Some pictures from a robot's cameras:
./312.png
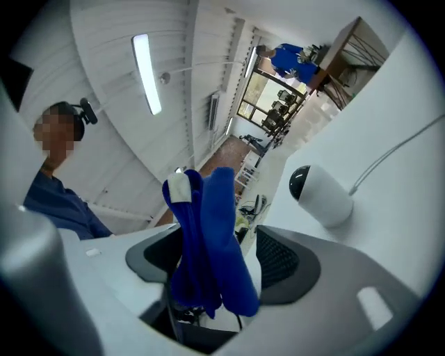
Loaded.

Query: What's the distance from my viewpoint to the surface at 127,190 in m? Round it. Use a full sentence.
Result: The z-distance from the camera to the surface at 127,190 is 2.1 m.
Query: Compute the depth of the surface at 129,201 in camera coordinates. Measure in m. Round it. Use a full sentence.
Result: The surface at 129,201 appears at a camera distance of 2.4 m.
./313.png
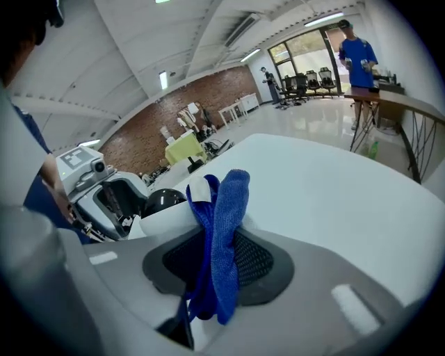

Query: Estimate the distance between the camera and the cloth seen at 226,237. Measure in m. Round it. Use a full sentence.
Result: The cloth seen at 226,237 lies at roughly 0.1 m from the camera.
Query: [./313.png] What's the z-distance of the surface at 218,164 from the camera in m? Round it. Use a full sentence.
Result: The range from the camera to the surface at 218,164 is 0.3 m.
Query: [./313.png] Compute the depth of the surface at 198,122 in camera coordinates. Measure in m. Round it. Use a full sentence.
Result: The distance from the camera to the surface at 198,122 is 4.0 m.
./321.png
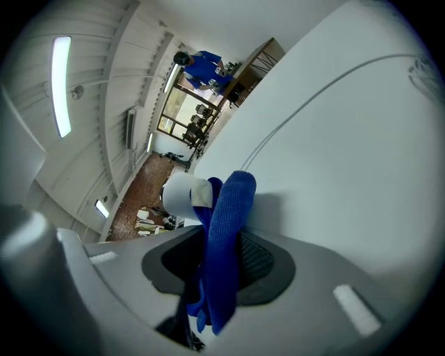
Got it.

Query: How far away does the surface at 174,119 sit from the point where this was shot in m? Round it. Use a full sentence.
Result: In this image, the depth of the surface at 174,119 is roughly 4.6 m.
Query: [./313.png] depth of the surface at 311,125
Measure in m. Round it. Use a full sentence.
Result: The distance from the camera to the surface at 311,125 is 1.6 m.
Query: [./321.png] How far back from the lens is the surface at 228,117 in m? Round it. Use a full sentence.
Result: The surface at 228,117 lies at roughly 3.2 m from the camera.
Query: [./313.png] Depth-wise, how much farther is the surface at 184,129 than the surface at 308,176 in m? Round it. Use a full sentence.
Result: Along the optical axis, the surface at 184,129 lies beyond the surface at 308,176 by 3.9 m.
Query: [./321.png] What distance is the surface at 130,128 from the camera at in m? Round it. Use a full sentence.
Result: The distance from the camera to the surface at 130,128 comes out to 2.5 m.
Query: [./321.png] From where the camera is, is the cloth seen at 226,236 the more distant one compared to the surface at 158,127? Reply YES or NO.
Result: NO
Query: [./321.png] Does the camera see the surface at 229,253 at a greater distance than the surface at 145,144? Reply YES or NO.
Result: NO
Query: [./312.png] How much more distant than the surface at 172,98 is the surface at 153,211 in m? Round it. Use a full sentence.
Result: The surface at 153,211 is more remote from the camera than the surface at 172,98 by 2.0 m.
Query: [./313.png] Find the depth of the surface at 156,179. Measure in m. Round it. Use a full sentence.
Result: The range from the camera to the surface at 156,179 is 3.3 m.
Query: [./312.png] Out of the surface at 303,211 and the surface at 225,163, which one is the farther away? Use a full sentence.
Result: Of the surface at 303,211 and the surface at 225,163, the more distant from the viewpoint is the surface at 225,163.
